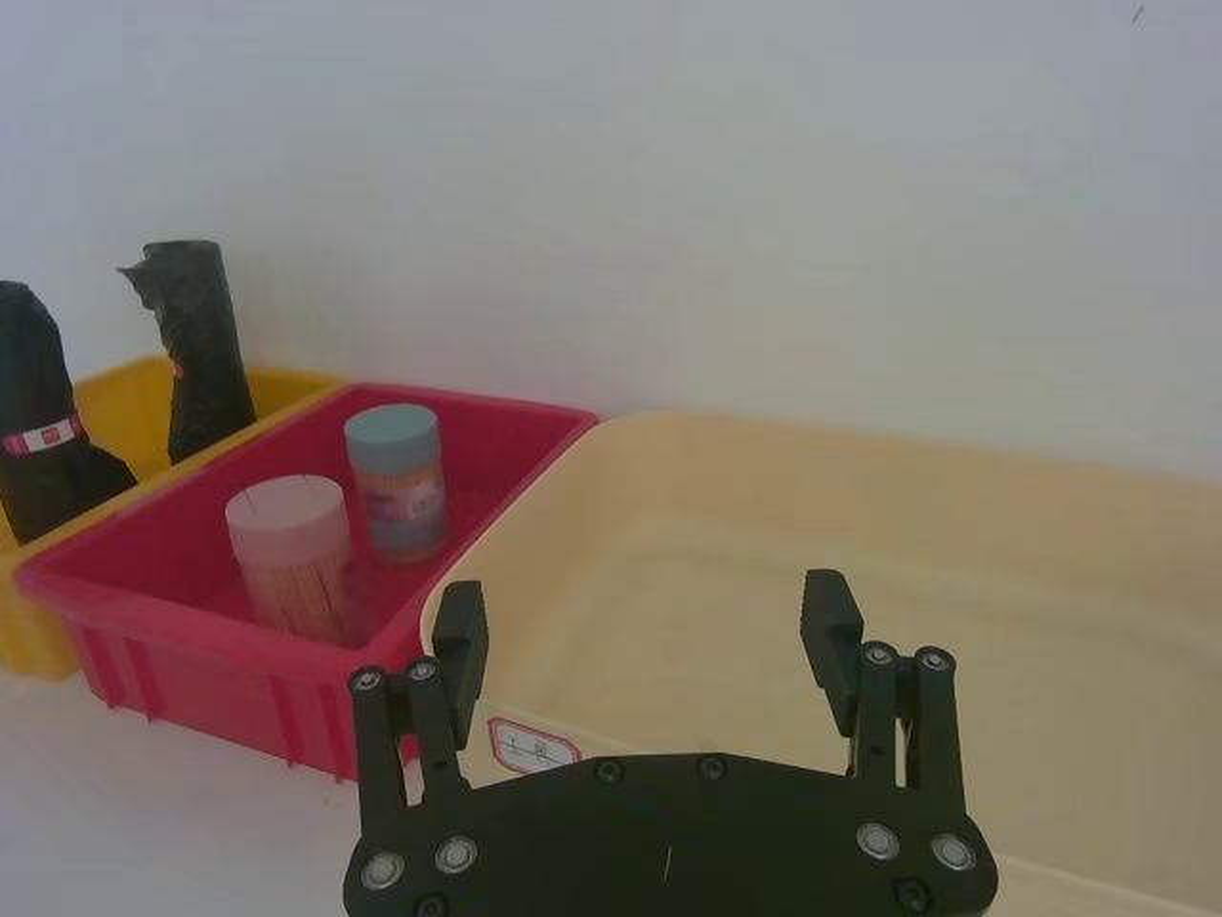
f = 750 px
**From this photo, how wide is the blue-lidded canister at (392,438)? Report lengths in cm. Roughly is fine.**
4 centimetres.

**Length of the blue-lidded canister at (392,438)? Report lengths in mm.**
87 millimetres.

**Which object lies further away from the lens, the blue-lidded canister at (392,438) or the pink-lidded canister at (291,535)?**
The blue-lidded canister.

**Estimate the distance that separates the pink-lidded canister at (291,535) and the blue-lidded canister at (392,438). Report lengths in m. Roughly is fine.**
0.09 metres.

